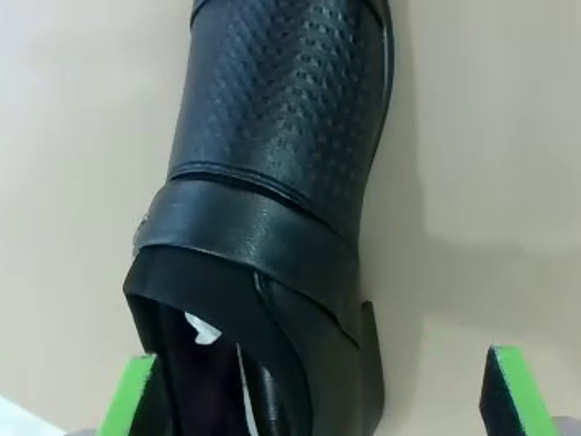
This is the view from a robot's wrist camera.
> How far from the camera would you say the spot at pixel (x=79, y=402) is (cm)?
39.4 centimeters from the camera.
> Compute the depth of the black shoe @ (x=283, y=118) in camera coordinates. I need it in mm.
Close to 195 millimeters.
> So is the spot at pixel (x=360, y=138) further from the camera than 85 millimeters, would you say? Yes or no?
Yes.
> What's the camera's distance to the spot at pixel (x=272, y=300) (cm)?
Roughly 18.4 centimeters from the viewpoint.
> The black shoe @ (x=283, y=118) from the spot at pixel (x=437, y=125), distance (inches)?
Close to 2.5 inches.
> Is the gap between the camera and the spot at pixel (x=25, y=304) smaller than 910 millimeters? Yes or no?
Yes.
